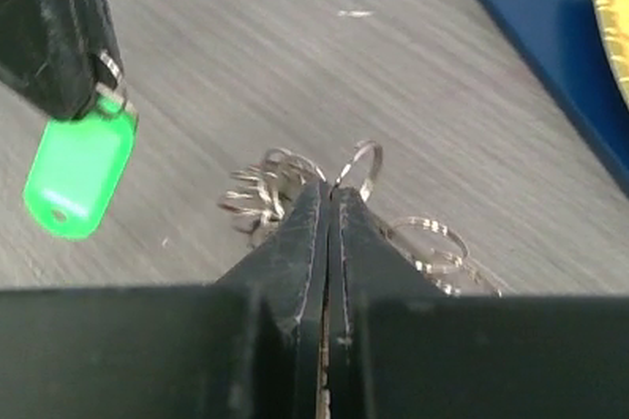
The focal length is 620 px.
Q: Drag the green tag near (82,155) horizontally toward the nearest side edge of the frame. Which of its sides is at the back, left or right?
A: Right.
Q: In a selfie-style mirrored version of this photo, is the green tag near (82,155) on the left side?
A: No.
